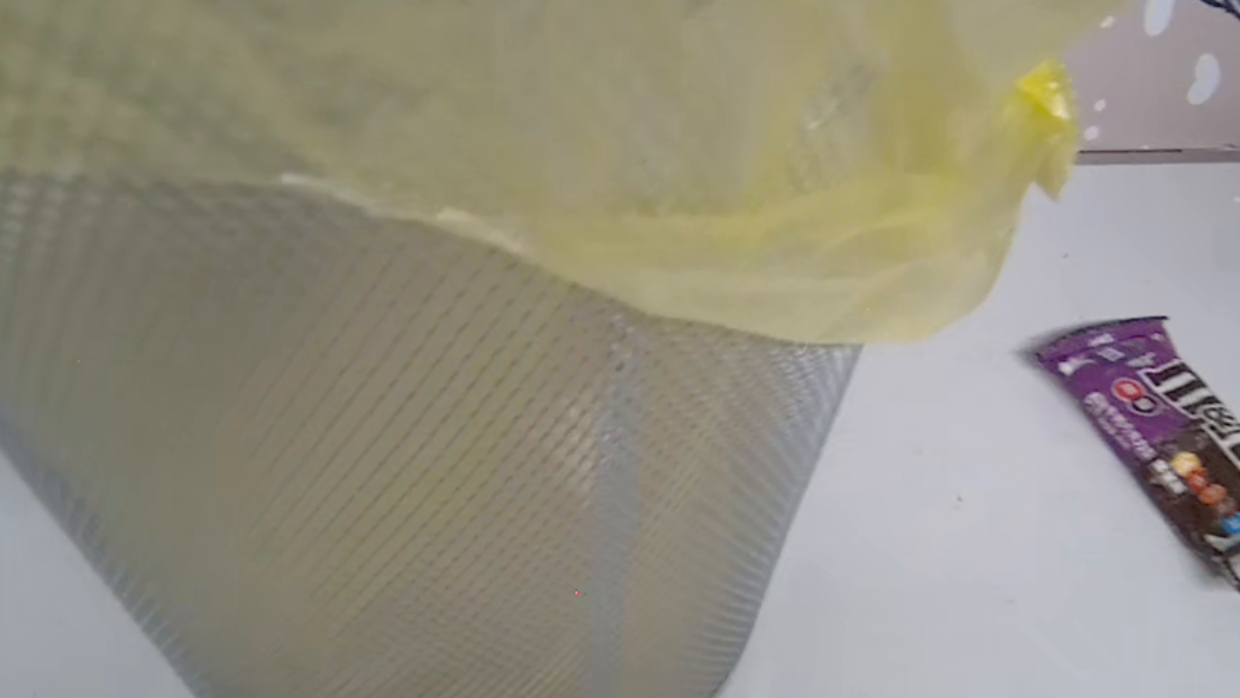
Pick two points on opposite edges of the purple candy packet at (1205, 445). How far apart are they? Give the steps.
Actual span ≈ 4.3 cm
Edges: (1152, 499), (1235, 417)
Apparent span = √((1235 - 1152)² + (499 - 417)²) = 117 px
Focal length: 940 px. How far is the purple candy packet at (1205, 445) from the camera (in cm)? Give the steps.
Distance = focal length · actual span / apparent span = 940 · 4.3 / 117 = 34.5 cm
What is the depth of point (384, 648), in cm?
18.8
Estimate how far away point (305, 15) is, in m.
0.083
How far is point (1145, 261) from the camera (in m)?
0.463
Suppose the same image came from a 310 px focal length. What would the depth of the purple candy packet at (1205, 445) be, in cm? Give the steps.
Distance = focal length · actual span / apparent span = 310 · 4.3 / 117 = 11.4 cm
